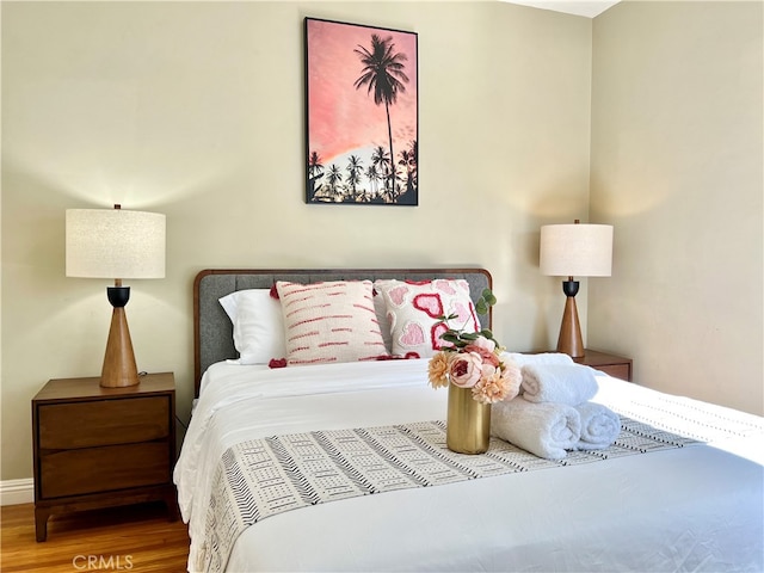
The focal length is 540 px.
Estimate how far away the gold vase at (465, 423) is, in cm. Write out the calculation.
Edge pixels: (470, 389), (467, 454)
Physical size ~ 16.6 cm
Size in the image = sqrt((470 - 467)**2 + (454 - 389)**2) = 65 px
Depth = focal length * physical size / size in the image = 540 * 16.6 / 65 = 137.9 cm
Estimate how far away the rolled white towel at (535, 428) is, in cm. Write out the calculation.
Edge pixels: (490, 419), (580, 436)
Physical size ~ 23.2 cm
Size in the image = sqrt((580 - 490)**2 + (436 - 419)**2) = 92 px
Depth = focal length * physical size / size in the image = 540 * 23.2 / 92 = 136.2 cm
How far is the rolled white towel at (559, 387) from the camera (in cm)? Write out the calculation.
Edge pixels: (520, 385), (598, 385)
Physical size ~ 21.1 cm
Size in the image = 598 - 520 = 78 px
Depth = focal length * physical size / size in the image = 540 * 21.1 / 78 = 146.1 cm
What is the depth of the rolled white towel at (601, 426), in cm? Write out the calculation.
Edge pixels: (592, 402), (592, 450)
Physical size ~ 12.5 cm
Size in the image = 450 - 402 = 48 px
Depth = focal length * physical size / size in the image = 540 * 12.5 / 48 = 140.6 cm
